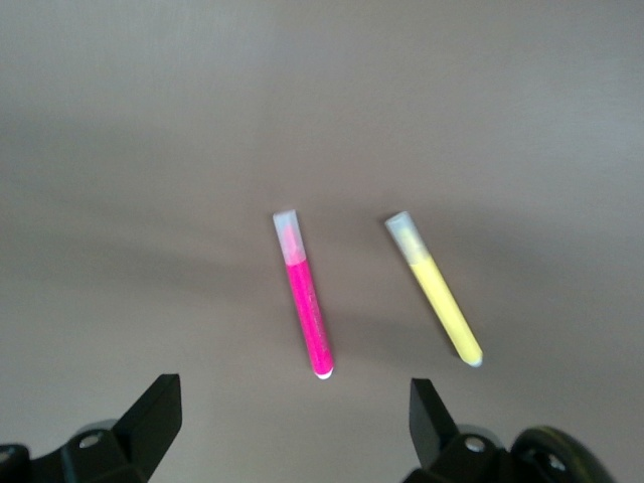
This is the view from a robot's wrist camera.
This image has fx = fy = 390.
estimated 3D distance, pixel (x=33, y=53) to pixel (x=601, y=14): 34 cm
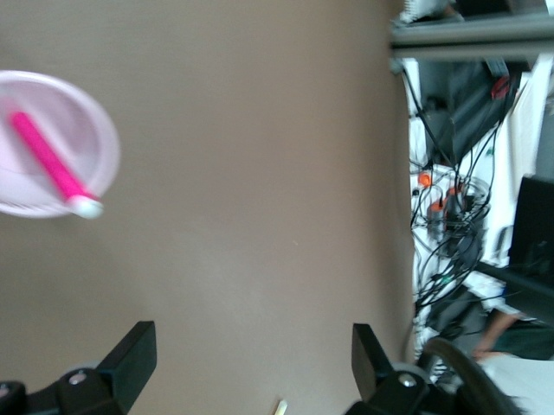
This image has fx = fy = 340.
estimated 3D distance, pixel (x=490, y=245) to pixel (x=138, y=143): 112 cm
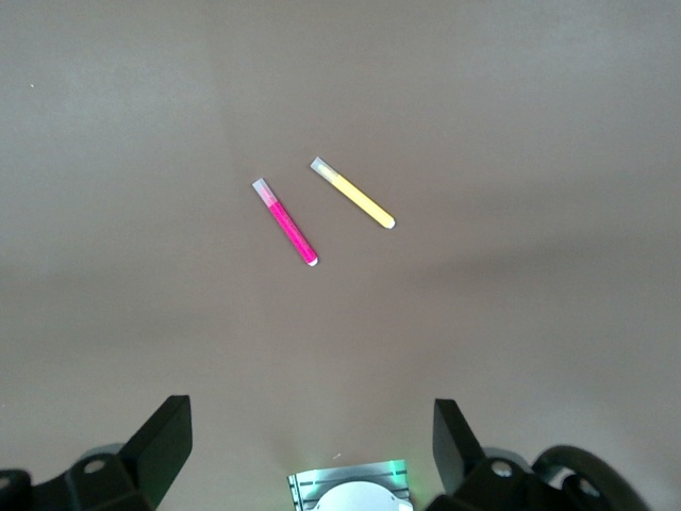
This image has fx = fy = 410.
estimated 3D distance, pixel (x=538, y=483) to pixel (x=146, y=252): 55 cm
